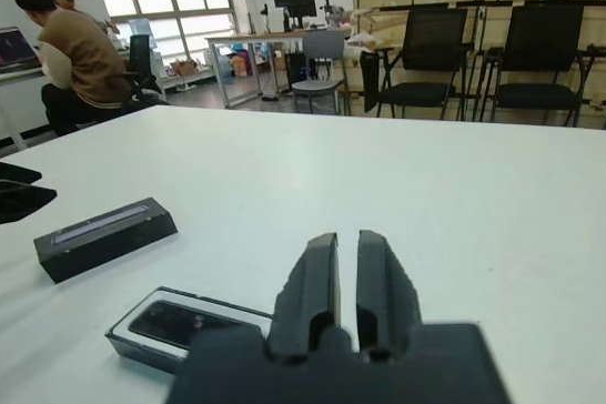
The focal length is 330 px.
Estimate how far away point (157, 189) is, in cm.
45.5
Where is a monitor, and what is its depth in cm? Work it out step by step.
Pixel: (6, 48)
Opposite edges: (6, 28), (10, 65)
Span in the image = √((10 − 6)² + (65 − 28)²) = 37 px
Actual span ≈ 23.1 cm
Depth = focal length × actual span ÷ span in the image = 330 × 23.1 ÷ 37 = 206.0 cm
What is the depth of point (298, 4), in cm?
347.3
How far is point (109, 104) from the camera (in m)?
2.047
